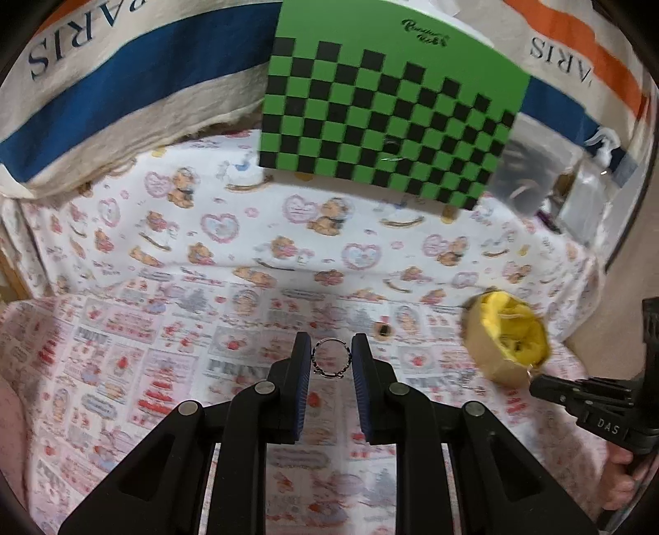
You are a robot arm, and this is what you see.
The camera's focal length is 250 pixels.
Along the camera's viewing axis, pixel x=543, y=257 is 0.235 m out.
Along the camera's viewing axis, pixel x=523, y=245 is 0.230 m out.
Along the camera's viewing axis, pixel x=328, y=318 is 0.250 m out.
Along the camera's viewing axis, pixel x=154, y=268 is 0.239 m out.
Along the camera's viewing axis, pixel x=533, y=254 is 0.236 m out.
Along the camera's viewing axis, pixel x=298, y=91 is 0.121 m out.
